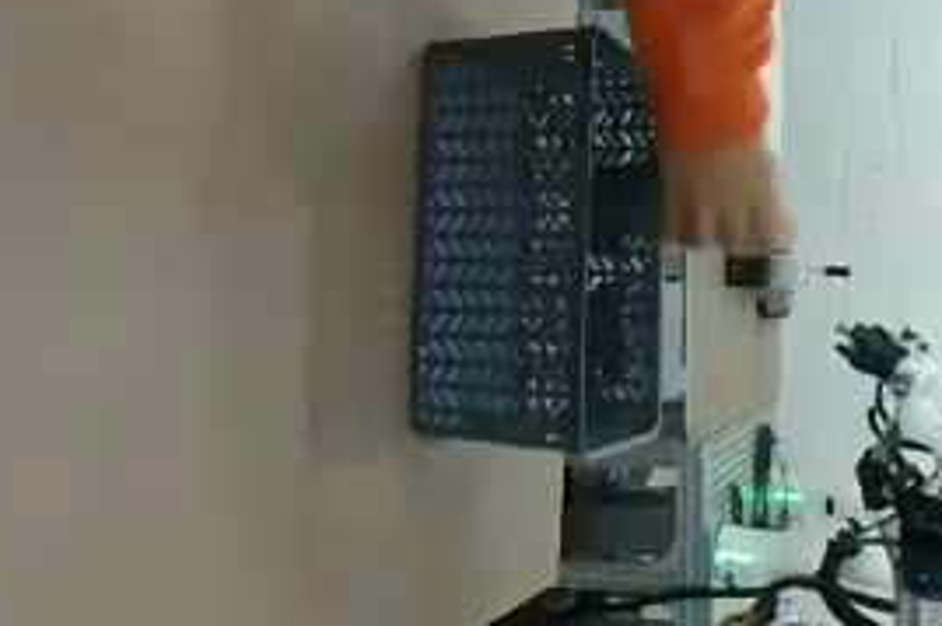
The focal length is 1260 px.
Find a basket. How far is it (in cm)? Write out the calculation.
Location: (541, 162)
Opposite edges: (535, 36), (535, 445)
Size in pixels = 445 - 36 = 409 px
True size ≈ 27.8 cm
Depth = focal length × true size / size in pixels = 1260 × 27.8 / 409 = 85.6 cm
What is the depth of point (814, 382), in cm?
444.5
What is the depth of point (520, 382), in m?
0.842
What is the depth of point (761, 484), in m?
3.416
